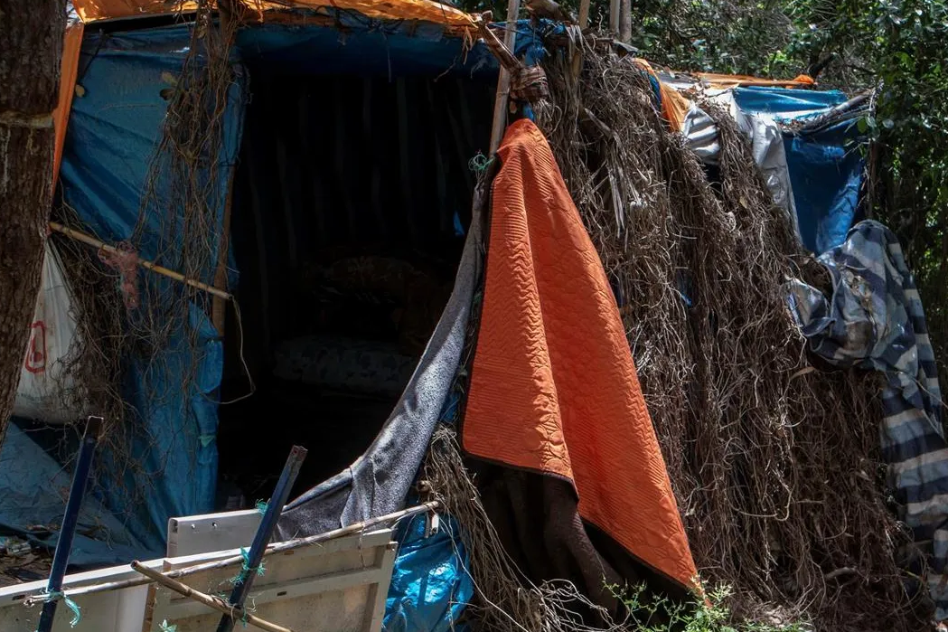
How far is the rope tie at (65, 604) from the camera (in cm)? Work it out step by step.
Endpoints: (30, 596), (79, 622)
Real size ≈ 14.9 cm
Size in the image = √((79 - 30)² + (622 - 596)²) = 55 px
Focal length ≈ 1360 px
Depth = focal length × real size / size in the image = 1360 × 14.9 / 55 = 368.4 cm
